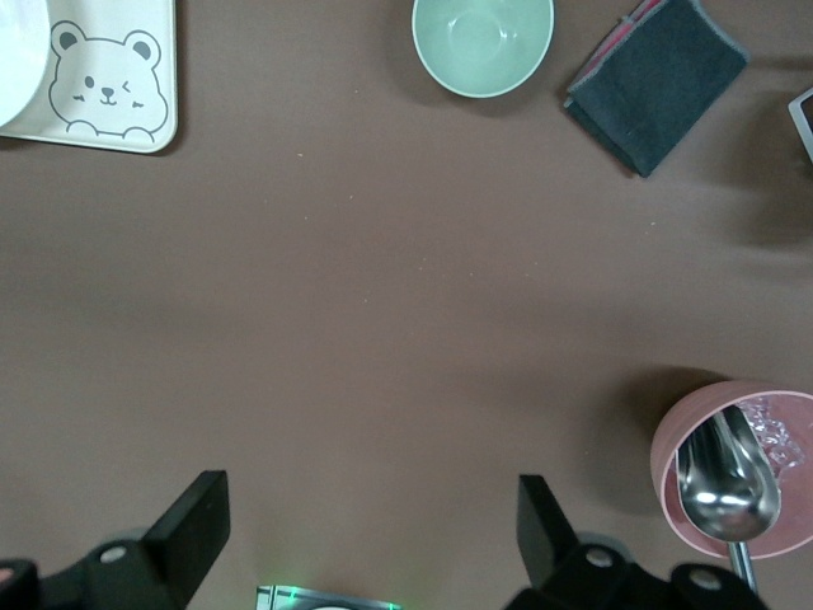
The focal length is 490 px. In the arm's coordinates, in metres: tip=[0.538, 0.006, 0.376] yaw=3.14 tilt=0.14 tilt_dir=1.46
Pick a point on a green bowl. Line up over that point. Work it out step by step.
Green bowl: pixel (480, 47)
Where the gripper would land: (401, 273)
Error right in the picture ≈ 0.079 m
Error up in the picture ≈ 0.217 m
Picture right, in the arm's axes = (cos(yaw), sin(yaw)) = (cos(3.14), sin(3.14)) = (-1.000, 0.002)
Picture up, in the arm's axes = (-sin(yaw), cos(yaw)) = (-0.002, -1.000)
Move = error right × picture right + error up × picture up = 0.079 × (-1.000, 0.002) + 0.217 × (-0.002, -1.000) = (-0.079, -0.217) m
Goal = tip + move = (0.538, 0.006) + (-0.079, -0.217) = (0.459, -0.211) m
Distance to move = √((-0.079)² + (-0.217)²) = 0.231 m
Lined up before moving (within 0.02 m)? 0.231 ≥ 0.02, so no
